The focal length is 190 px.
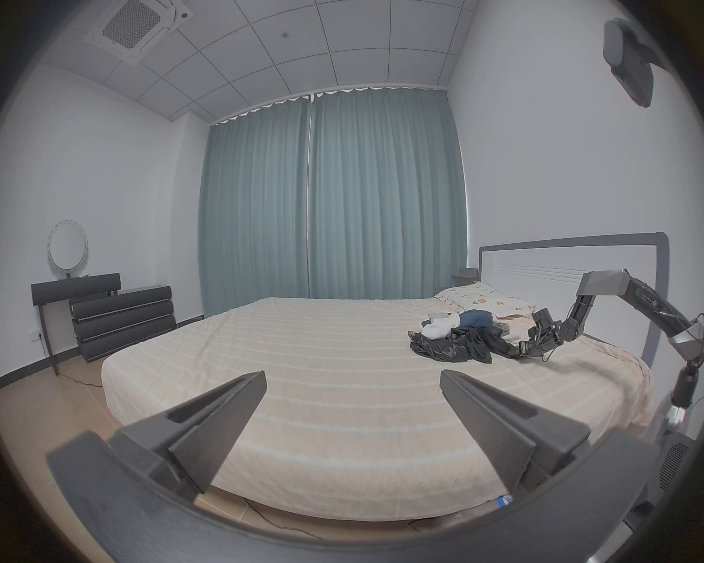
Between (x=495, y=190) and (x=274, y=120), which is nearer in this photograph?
(x=495, y=190)

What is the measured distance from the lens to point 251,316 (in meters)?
1.12

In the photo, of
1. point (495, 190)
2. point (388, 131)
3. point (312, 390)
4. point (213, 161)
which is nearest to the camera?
point (312, 390)

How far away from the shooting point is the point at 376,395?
0.44 meters

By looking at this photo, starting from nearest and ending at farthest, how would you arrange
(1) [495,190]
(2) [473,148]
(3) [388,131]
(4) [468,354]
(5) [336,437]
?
(5) [336,437]
(4) [468,354]
(1) [495,190]
(2) [473,148]
(3) [388,131]

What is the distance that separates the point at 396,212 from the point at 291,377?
178.7 centimetres

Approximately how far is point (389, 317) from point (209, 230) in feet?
8.18

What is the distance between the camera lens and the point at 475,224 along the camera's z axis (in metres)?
1.61

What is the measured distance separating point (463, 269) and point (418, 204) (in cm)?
82.5

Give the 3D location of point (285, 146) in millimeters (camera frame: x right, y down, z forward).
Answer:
(-776, -1592, 1891)

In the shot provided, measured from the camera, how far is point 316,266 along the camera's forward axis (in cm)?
201.0

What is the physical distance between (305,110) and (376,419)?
2.88 m

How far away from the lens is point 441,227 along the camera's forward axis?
1832mm

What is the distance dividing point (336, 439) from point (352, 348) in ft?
1.35

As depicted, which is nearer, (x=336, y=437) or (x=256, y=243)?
(x=336, y=437)

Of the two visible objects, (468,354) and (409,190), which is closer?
(468,354)

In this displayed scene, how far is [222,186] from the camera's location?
2.03 meters

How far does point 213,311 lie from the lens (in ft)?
7.30

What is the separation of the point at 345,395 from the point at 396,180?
78.19 inches

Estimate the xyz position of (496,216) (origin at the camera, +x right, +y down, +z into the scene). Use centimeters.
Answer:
(115.7, -52.4, 124.9)

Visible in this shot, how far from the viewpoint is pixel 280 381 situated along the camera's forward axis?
0.49 m

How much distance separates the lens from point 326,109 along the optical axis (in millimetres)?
1787

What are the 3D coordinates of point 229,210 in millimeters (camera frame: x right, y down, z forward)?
(-1528, -892, 2055)
